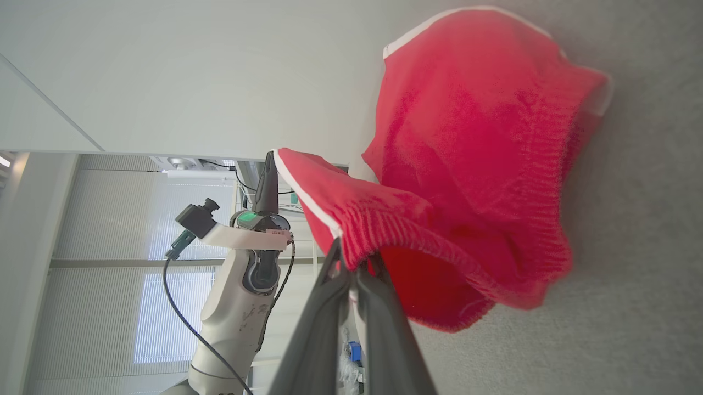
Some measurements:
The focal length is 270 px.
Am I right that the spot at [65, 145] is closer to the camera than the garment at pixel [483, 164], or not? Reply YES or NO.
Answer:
NO
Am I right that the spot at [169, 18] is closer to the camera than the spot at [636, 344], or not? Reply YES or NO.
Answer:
NO
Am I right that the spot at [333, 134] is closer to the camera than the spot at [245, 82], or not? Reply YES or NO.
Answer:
NO
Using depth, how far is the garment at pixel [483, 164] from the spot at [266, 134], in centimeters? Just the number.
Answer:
94.7
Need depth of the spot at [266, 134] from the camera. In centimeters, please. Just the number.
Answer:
101.0
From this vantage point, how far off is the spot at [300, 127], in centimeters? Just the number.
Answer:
99.3
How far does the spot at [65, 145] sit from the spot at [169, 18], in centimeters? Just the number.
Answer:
73.2
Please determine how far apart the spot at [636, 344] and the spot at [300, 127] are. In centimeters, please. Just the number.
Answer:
99.2
